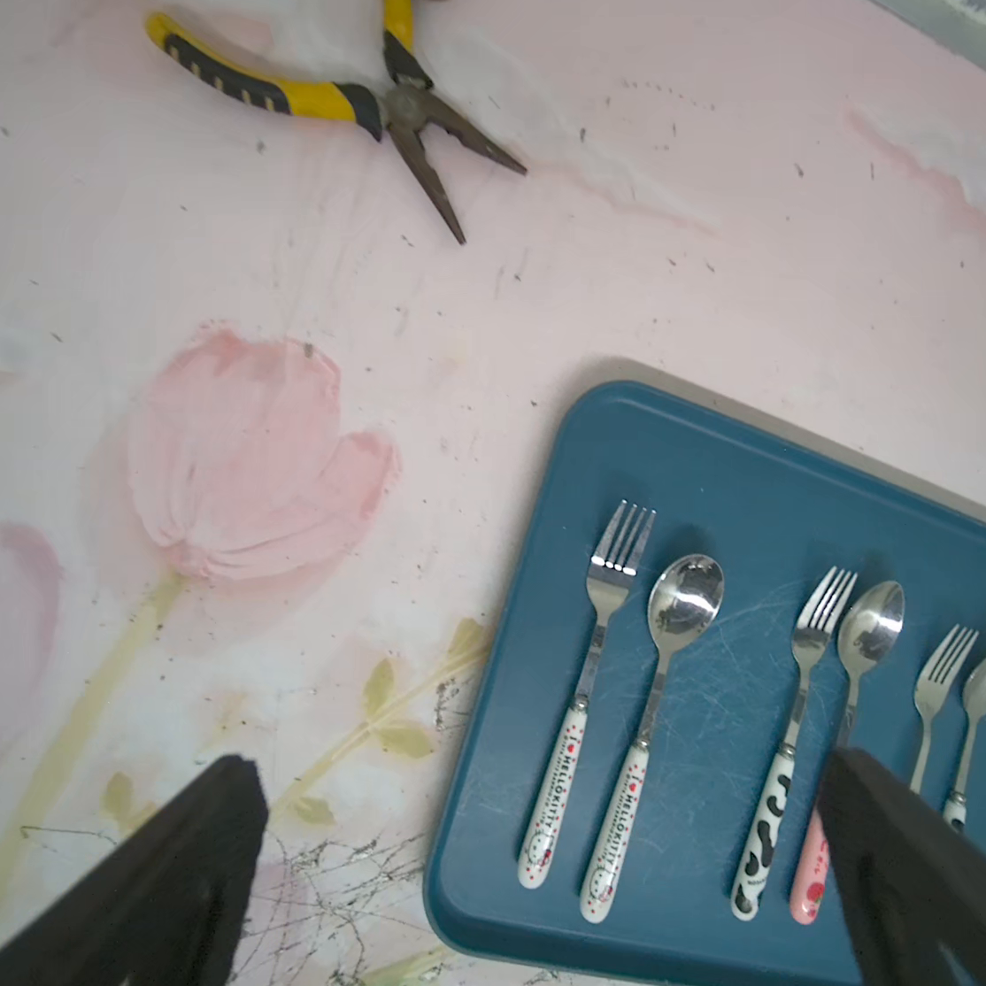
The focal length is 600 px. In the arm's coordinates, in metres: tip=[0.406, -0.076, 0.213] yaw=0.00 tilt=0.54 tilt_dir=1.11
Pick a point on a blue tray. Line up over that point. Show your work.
Blue tray: at (761, 504)
Going straight down, the gripper lands at: (438, 568)
Offset right in the picture ~ 0.173 m
Offset up in the picture ~ 0.025 m
Picture right, in the arm's axes = (cos(yaw), sin(yaw)) = (cos(0.00), sin(0.00)) = (1.000, 0.000)
Picture up, in the arm's axes = (-sin(yaw), cos(yaw)) = (0.000, 1.000)
Move = offset right * picture right + offset up * picture up = 0.173 * (1.000, 0.000) + 0.025 * (0.000, 1.000) = (0.173, 0.025) m
Target = tip + move = (0.406, -0.076) + (0.173, 0.025) = (0.579, -0.051) m
Distance to move = sqrt(0.173**2 + 0.025**2) = 0.175 m
Lined up before the move (within 0.02 m)? 0.175 >= 0.02, so no
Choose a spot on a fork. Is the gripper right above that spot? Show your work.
Fork: at (614, 560)
Going straight down, the gripper lands at: (438, 568)
Offset right in the picture ~ 0.087 m
Offset up in the picture ~ 0.001 m
Picture right, in the arm's axes = (cos(yaw), sin(yaw)) = (cos(0.00), sin(0.00)) = (1.000, 0.000)
Picture up, in the arm's axes = (-sin(yaw), cos(yaw)) = (0.000, 1.000)
Move = offset right * picture right + offset up * picture up = 0.087 * (1.000, 0.000) + 0.001 * (0.000, 1.000) = (0.087, 0.001) m
Target = tip + move = (0.406, -0.076) + (0.087, 0.001) = (0.493, -0.075) m
Distance to move = sqrt(0.087**2 + 0.001**2) = 0.087 m
Lined up (within 0.02 m)? 0.087 >= 0.02, so no
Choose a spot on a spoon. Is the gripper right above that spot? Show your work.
Spoon: at (685, 597)
Going straight down, the gripper lands at: (438, 568)
Offset right in the picture ~ 0.119 m
Offset up in the picture ~ -0.015 m
Picture right, in the arm's axes = (cos(yaw), sin(yaw)) = (cos(0.00), sin(0.00)) = (1.000, 0.000)
Picture up, in the arm's axes = (-sin(yaw), cos(yaw)) = (0.000, 1.000)
Move = offset right * picture right + offset up * picture up = 0.119 * (1.000, 0.000) + (-0.015) * (0.000, 1.000) = (0.119, -0.015) m
Target = tip + move = (0.406, -0.076) + (0.119, -0.015) = (0.525, -0.091) m
Distance to move = sqrt(0.119**2 + (-0.015)**2) = 0.120 m
Lined up (within 0.02 m)? 0.120 >= 0.02, so no
